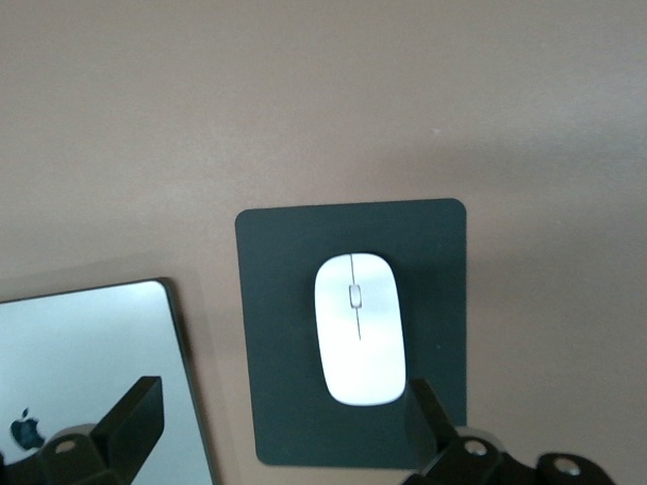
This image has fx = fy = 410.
What distance along the pointing axis separates the jaws from the mouse? No need to be exact.
approximately 119 millimeters

Can you tell me the distance from the gripper's fingers to the silver laptop? No need to be exact.
approximately 258 millimeters

For the next grasp on the mouse, shift left or shift right?
right

